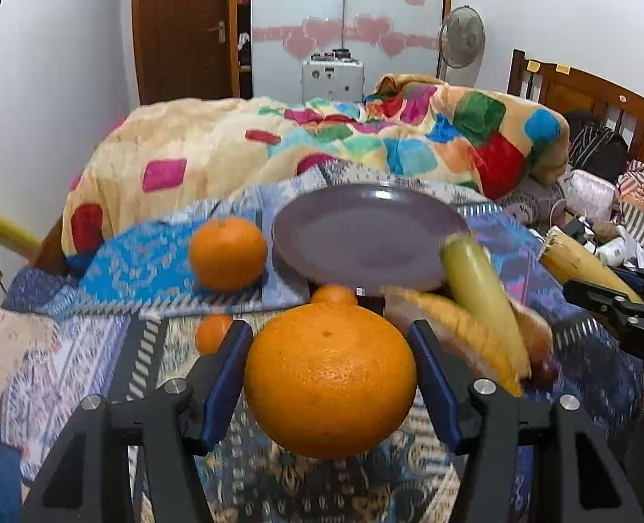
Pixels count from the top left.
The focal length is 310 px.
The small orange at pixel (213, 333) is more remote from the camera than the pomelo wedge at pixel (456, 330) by 4.0 centimetres.
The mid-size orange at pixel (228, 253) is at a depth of 22.9 centimetres.
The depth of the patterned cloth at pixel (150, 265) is 28.0 centimetres.
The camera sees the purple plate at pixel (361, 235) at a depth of 30.0 centimetres.
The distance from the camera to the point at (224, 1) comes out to 170.6 centimetres.
